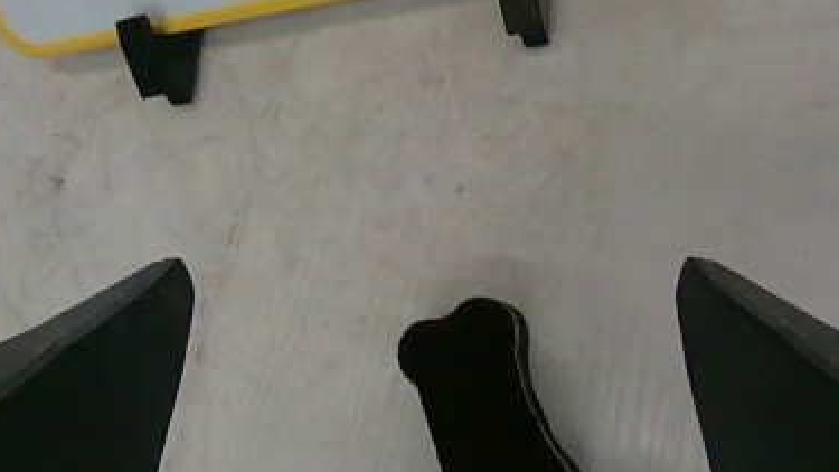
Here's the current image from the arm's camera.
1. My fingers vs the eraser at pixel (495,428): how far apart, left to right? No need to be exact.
That's 2 cm right.
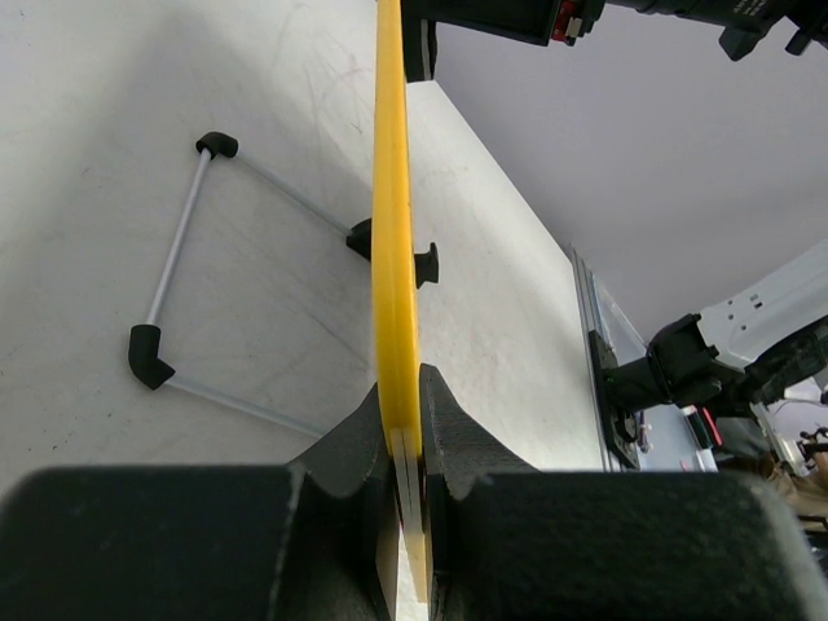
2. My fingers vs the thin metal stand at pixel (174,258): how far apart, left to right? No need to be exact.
That's 10 cm left.
